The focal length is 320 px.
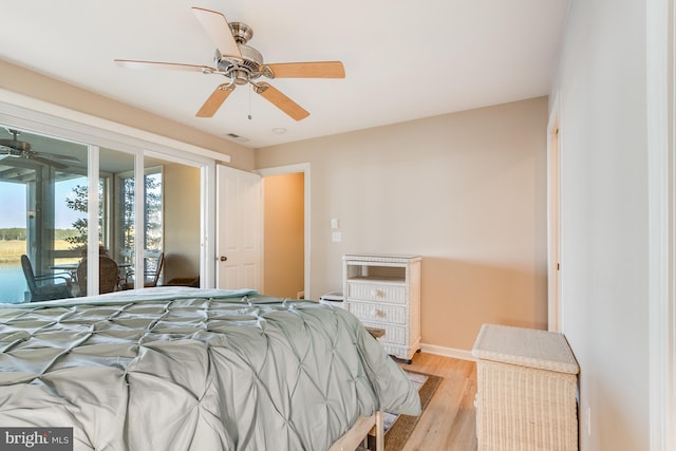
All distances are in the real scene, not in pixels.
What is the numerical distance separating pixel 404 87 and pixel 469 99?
27.5 inches

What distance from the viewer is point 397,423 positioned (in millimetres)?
2047

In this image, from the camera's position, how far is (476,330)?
3.08 m

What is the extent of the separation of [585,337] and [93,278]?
11.6ft

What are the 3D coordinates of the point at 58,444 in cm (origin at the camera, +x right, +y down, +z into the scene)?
(-61, 48, 70)

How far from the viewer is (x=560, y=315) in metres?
2.09

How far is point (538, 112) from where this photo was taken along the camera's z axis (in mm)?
2869

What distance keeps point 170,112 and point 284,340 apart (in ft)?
9.69

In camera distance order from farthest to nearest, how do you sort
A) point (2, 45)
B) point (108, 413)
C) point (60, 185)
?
point (60, 185)
point (2, 45)
point (108, 413)

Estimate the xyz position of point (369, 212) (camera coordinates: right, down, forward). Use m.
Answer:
(0.37, -0.15, 3.73)

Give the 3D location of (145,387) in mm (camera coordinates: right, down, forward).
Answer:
(-515, 432, 847)

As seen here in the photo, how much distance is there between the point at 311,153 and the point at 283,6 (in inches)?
94.9

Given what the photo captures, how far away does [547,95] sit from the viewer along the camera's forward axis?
9.25 ft

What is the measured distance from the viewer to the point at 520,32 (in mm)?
1983

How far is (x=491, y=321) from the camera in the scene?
9.87ft

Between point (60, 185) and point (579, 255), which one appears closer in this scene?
point (579, 255)

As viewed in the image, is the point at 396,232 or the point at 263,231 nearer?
the point at 396,232

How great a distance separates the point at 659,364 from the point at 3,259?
3.61 m

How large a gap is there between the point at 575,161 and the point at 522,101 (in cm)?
171

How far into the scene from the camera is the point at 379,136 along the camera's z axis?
144 inches

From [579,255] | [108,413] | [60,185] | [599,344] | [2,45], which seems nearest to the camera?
[108,413]

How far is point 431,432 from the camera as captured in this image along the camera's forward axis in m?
1.95

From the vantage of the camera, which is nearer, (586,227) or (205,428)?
(205,428)
